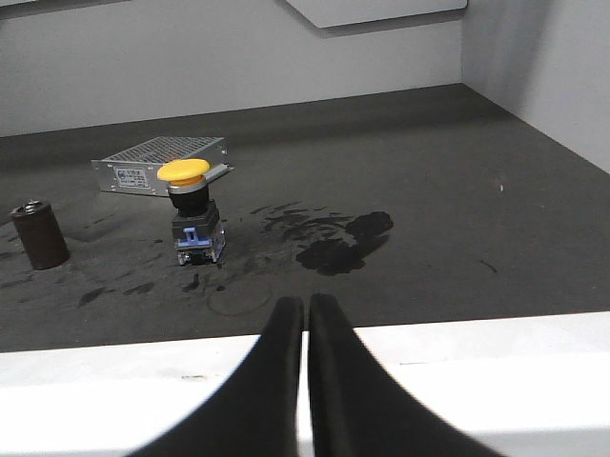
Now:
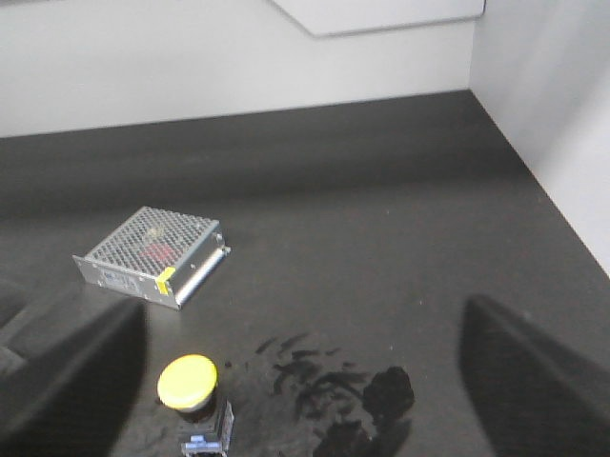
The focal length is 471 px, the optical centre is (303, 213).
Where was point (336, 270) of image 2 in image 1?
[330, 171]
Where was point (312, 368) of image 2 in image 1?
[300, 217]
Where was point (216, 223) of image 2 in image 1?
[222, 138]
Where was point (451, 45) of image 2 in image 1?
[442, 42]
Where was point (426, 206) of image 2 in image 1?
[416, 137]
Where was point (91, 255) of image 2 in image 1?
[108, 158]
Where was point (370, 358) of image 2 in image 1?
[355, 209]
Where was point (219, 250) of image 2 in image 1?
[224, 165]
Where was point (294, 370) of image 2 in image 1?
[284, 219]
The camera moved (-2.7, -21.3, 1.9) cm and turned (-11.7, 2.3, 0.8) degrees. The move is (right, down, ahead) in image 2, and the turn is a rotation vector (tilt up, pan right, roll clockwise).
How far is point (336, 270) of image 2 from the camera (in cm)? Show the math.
Match in image 1: (330, 171)
Lens distortion: small
Corrected for the turn = (330, 171) rotated by (11.7, -2.3, -0.8) degrees = (310, 71)
Shift in y = 71 - 270 = -199 px
Pixels from centre = 71 - 213 = -142 px
Depth = (focal length × move down - pixels from centre × move ahead) / shift = (471 × (-21.3) - (-142) × 1.9) / (-199) = (-10032.3 - (-269.8)) / (-199) = -9762.5 / (-199) = 49.1 cm
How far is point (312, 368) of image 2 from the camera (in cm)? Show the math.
Match in image 1: (300, 217)
Lens distortion: small
Corrected for the turn = (300, 217) rotated by (11.7, -2.3, -0.8) degrees = (280, 120)
Shift in y = 120 - 368 = -248 px
Pixels from centre = 120 - 213 = -93 px
Depth = (focal length × move down - pixels from centre × move ahead) / shift = (471 × (-21.3) - (-93) × 1.9) / (-248) = (-10032.3 - (-176.7)) / (-248) = -9855.6 / (-248) = 39.7 cm
